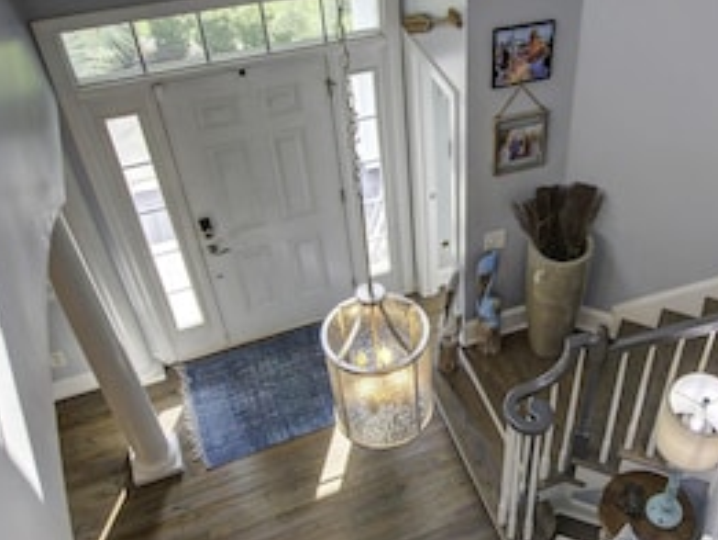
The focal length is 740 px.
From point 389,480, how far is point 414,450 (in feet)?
0.74

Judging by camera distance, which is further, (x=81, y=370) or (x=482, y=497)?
(x=81, y=370)

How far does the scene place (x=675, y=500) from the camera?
3.22m

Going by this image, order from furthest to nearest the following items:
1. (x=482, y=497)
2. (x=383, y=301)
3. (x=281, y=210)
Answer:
(x=281, y=210), (x=482, y=497), (x=383, y=301)

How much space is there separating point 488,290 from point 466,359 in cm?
51

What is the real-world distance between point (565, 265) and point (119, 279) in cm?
264

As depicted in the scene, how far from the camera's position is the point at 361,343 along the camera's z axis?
228cm

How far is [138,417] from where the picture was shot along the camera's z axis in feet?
14.5

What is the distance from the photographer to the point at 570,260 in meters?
4.14

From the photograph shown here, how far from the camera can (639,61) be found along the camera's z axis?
355 cm

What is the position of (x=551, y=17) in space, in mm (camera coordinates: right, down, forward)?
(967, -1257, 3564)

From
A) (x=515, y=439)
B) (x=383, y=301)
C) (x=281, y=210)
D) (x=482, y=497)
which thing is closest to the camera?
(x=383, y=301)

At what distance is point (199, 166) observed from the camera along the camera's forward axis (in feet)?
15.2

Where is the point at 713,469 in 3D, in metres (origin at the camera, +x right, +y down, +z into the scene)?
(1.49, 0.84, 2.89)

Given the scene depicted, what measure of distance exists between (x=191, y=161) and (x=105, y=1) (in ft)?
3.13

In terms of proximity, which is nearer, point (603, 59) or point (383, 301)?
point (383, 301)

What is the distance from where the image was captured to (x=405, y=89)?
465 centimetres

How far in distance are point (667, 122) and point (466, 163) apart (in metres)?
1.10

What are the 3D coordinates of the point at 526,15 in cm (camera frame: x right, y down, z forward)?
(83, -125, 353)

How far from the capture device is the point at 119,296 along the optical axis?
4936mm

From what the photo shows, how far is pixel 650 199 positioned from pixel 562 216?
1.67ft

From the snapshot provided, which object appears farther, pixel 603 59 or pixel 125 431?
pixel 125 431

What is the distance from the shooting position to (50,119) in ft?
13.2
